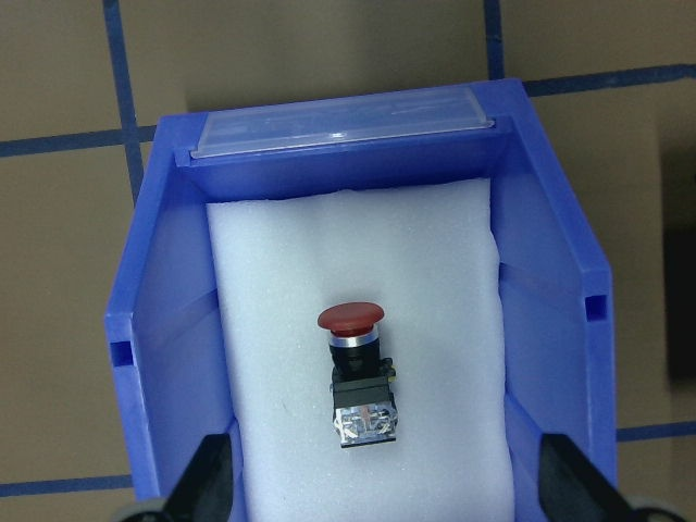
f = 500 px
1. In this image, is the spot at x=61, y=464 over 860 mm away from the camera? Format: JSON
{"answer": false}
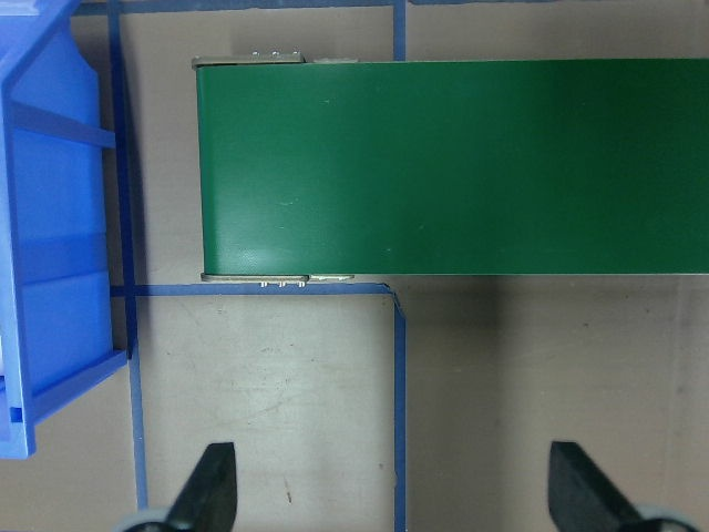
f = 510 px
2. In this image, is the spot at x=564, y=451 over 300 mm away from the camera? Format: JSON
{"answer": false}
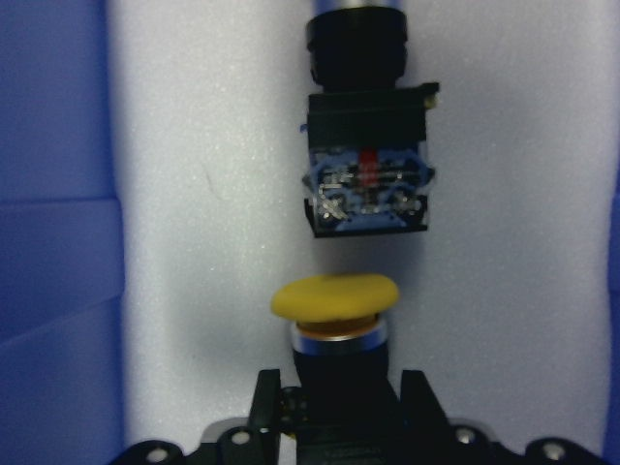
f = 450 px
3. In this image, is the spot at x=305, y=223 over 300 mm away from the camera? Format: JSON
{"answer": false}
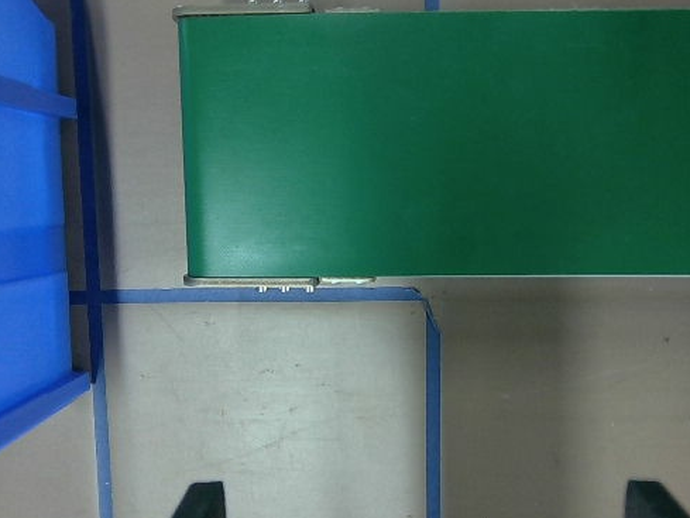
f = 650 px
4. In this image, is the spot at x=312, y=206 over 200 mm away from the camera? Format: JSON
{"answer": true}
